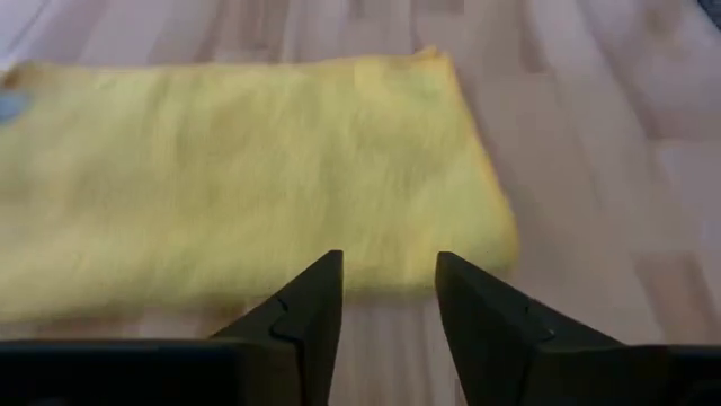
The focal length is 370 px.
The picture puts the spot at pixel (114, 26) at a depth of 24.0cm.
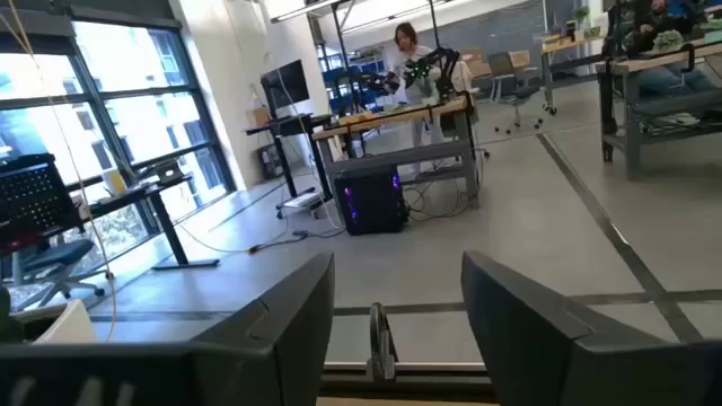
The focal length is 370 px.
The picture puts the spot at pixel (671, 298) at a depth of 147.2cm.
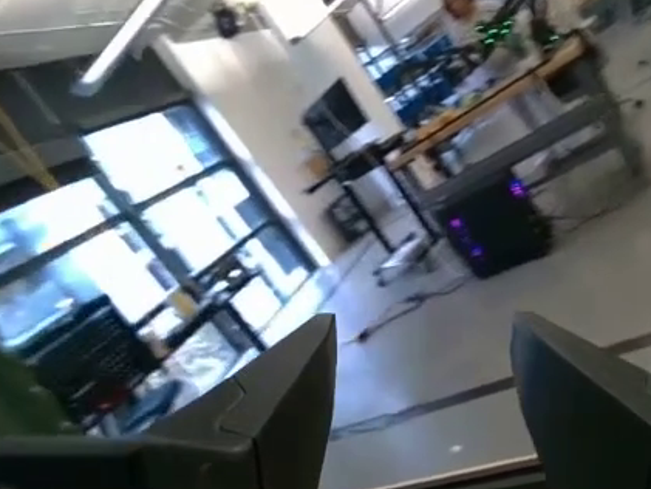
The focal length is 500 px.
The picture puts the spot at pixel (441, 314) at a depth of 276.0cm.
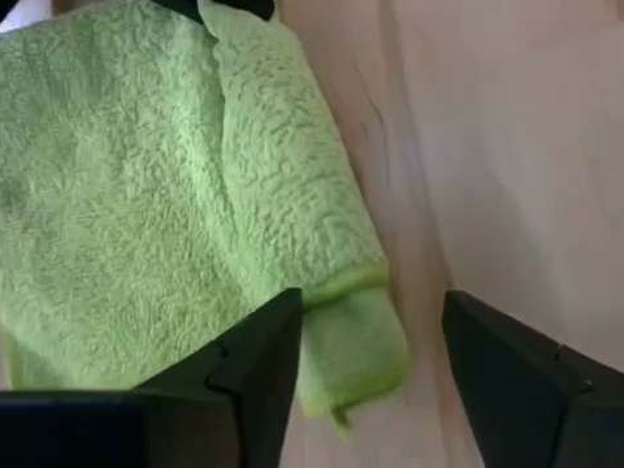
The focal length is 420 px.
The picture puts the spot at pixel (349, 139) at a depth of 14.3cm.
